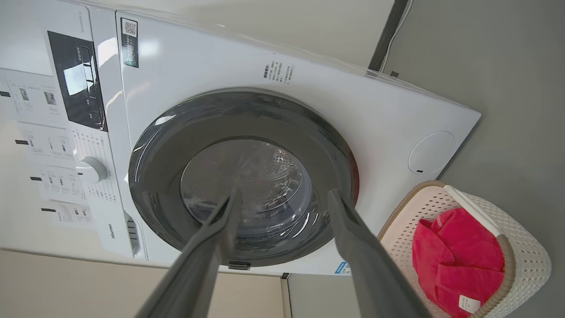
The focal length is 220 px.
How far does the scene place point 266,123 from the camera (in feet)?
1.24

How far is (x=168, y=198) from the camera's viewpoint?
478 mm

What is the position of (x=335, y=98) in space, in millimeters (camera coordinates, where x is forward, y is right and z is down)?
(399, 97, -111)

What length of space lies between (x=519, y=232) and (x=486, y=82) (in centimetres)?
33.8

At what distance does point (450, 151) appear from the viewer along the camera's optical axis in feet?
1.56

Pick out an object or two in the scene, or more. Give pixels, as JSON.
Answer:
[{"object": "basket", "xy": [529, 256]}]

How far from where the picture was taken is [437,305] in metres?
0.41

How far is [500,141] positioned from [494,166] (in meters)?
0.05

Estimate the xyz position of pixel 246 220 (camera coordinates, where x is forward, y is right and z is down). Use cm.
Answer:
(58.1, -9.5, 16.4)

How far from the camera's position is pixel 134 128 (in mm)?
407

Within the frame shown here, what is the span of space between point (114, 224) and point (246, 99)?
0.49 meters

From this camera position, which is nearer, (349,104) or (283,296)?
(349,104)

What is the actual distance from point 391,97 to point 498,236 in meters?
0.27

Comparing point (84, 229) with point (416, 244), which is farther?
point (84, 229)

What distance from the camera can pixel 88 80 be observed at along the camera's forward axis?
361mm

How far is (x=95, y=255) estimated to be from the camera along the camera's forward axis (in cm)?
111.2

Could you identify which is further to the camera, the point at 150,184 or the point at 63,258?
the point at 63,258

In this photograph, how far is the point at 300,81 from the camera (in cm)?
38.1
